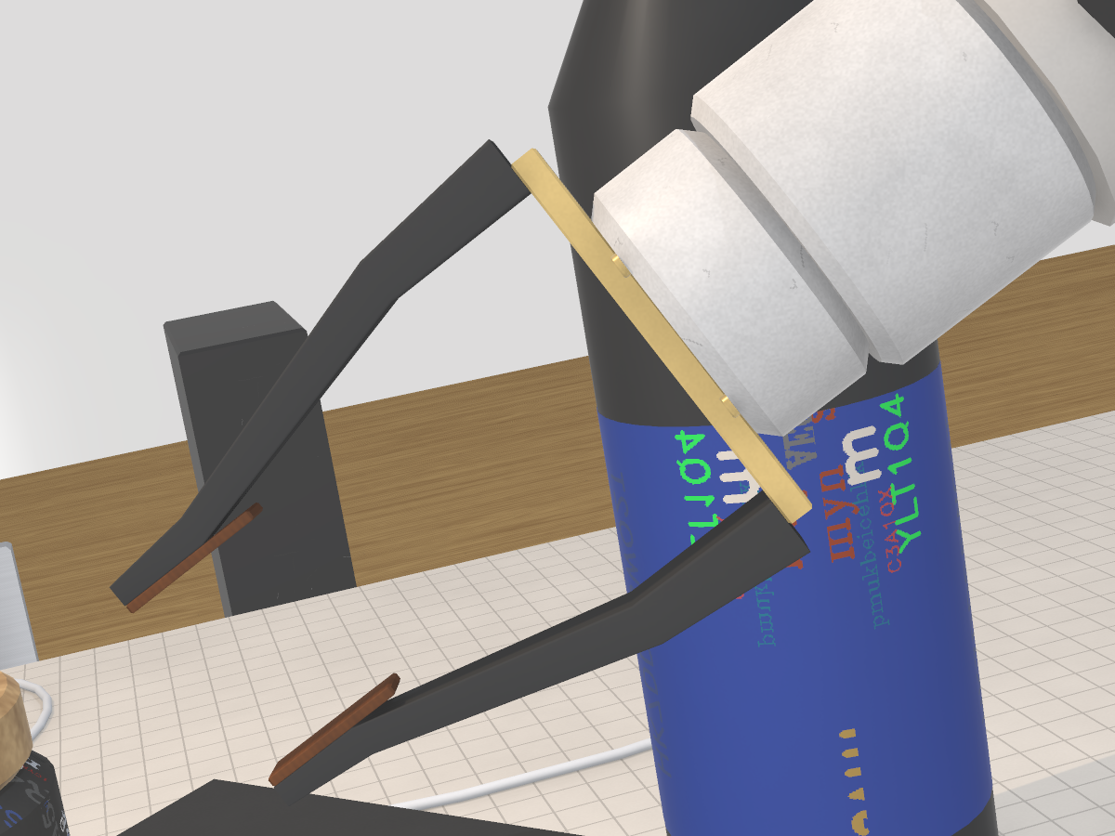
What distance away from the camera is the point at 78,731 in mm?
773

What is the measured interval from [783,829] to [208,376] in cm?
171.5

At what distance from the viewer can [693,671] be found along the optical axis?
0.461 metres

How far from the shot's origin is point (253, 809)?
590 millimetres

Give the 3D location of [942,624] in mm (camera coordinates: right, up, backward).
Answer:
(95, -51, -460)

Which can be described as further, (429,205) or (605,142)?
(605,142)

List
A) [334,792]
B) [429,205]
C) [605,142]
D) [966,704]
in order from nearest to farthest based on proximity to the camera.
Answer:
1. [429,205]
2. [605,142]
3. [966,704]
4. [334,792]

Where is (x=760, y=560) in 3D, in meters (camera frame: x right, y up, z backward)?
(0.041, -0.029, -0.373)

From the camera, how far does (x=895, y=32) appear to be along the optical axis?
1.119ft

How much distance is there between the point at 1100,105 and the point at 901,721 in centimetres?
17.7

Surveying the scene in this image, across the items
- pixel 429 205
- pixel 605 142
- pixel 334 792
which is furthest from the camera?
pixel 334 792

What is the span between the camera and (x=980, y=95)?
1.102 feet

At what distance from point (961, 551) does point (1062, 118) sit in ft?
0.522

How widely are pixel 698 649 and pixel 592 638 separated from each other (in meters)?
0.086

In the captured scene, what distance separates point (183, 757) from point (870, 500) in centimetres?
37.3

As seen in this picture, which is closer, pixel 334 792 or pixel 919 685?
pixel 919 685

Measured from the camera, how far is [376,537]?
354.3 cm

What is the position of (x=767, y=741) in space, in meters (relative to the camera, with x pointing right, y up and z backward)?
(0.051, -0.079, -0.455)

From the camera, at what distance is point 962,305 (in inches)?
14.05

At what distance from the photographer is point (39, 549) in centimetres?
389.8

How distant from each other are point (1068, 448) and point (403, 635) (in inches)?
14.13

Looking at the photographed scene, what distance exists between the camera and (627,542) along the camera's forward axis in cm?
47.2
